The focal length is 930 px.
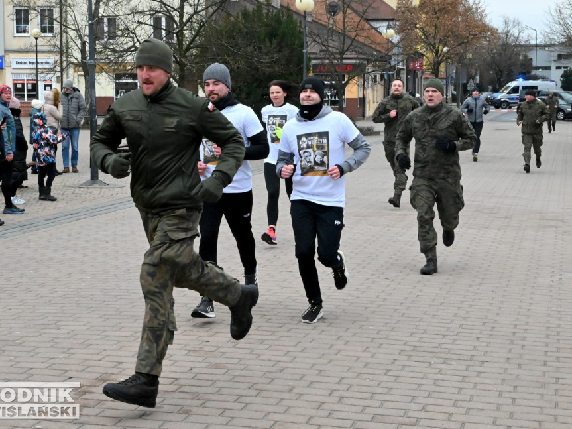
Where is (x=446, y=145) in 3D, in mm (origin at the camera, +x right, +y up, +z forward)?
(1440, 619, 8383)

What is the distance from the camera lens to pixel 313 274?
21.4 feet

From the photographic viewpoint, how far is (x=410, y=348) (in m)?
5.81

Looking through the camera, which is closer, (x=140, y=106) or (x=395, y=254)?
(x=140, y=106)

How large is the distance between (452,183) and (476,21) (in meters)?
50.6

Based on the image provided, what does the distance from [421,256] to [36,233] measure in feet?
15.3

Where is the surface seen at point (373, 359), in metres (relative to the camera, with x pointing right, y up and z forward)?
(0.52, -0.86, 5.54)

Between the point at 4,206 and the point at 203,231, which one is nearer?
the point at 203,231

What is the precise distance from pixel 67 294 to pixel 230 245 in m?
2.95

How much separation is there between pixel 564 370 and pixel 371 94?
53717 millimetres

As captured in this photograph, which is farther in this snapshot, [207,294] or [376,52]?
[376,52]

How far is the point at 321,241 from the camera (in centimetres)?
648

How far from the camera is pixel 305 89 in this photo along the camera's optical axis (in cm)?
650

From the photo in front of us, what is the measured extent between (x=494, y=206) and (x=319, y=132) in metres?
7.92

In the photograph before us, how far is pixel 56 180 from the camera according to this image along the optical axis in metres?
17.8

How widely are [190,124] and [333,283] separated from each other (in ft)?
11.9

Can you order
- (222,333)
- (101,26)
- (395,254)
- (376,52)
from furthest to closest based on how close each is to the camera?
1. (101,26)
2. (376,52)
3. (395,254)
4. (222,333)

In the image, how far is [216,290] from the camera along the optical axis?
4.98 metres

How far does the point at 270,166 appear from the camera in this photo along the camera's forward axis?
32.4 feet

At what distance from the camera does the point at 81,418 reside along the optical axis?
14.4 feet

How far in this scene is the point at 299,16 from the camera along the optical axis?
2152 inches

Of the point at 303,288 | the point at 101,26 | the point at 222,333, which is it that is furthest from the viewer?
the point at 101,26

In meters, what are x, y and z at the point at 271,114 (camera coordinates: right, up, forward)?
(-0.16, 1.08, 10.09)
